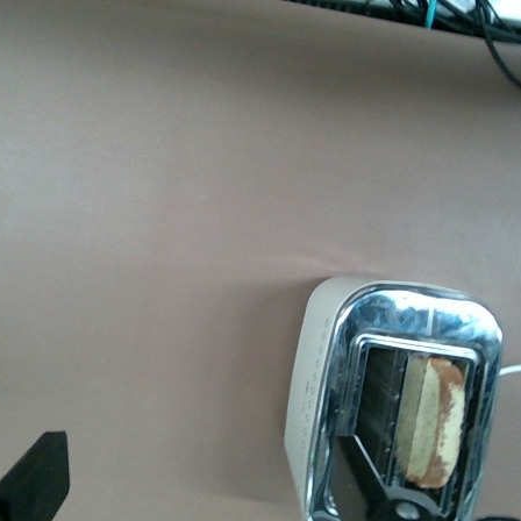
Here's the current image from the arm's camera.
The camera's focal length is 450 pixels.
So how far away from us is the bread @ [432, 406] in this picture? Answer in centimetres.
38.0 cm.
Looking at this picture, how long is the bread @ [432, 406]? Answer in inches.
I make the bread @ [432, 406] about 4.5 in.
